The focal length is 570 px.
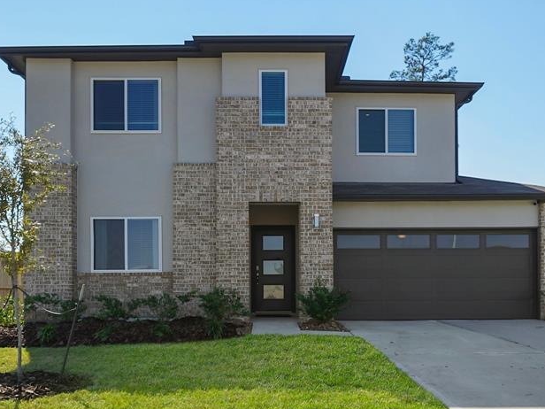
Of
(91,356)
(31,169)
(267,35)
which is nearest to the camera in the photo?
(31,169)

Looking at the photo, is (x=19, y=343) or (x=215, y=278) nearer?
(x=19, y=343)

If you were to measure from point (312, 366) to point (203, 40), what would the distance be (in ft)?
26.5

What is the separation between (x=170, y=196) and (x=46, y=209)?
278 cm

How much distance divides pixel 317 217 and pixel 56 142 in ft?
20.4

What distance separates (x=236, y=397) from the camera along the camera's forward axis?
20.6 feet

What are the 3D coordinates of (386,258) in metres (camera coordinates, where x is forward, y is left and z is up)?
(13.82, -2.77, -1.32)

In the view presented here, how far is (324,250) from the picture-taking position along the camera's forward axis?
506 inches

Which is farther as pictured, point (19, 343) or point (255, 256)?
point (255, 256)

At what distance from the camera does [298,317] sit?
13683 mm

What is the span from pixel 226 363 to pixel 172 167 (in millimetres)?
6342

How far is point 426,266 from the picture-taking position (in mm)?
13803

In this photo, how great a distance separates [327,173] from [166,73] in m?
4.53

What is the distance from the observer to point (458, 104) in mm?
15624

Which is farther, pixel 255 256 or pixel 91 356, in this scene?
pixel 255 256

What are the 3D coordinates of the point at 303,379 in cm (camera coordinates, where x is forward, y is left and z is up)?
(715, -40, -220)

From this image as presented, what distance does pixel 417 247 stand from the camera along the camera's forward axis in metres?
13.8

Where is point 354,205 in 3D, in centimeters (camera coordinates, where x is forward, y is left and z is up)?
(1371, -197, -3)

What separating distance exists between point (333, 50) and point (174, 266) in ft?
20.0

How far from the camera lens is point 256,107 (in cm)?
1315

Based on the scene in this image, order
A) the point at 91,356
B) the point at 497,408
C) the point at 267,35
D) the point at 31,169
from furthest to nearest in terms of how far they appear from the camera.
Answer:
1. the point at 267,35
2. the point at 91,356
3. the point at 31,169
4. the point at 497,408

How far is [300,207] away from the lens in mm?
13037

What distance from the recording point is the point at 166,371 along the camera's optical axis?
7853 millimetres
